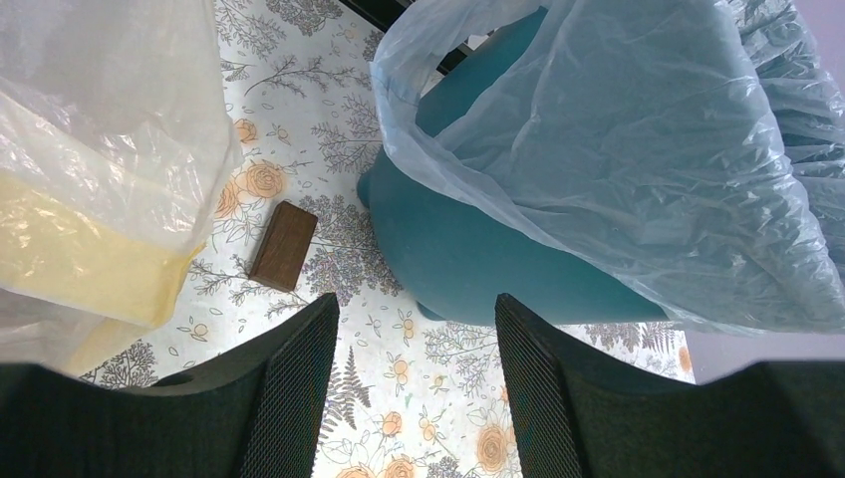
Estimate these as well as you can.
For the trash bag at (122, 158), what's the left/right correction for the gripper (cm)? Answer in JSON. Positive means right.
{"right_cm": -8.6}
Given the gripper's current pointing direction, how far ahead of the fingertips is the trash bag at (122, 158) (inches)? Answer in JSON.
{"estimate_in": 0.6}
